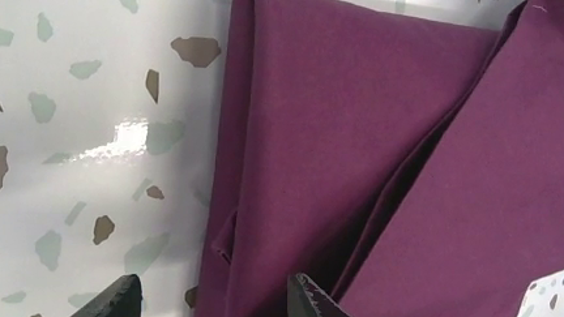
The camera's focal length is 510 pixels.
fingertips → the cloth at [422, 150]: 4.9 inches.
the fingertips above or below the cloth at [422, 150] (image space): Below.
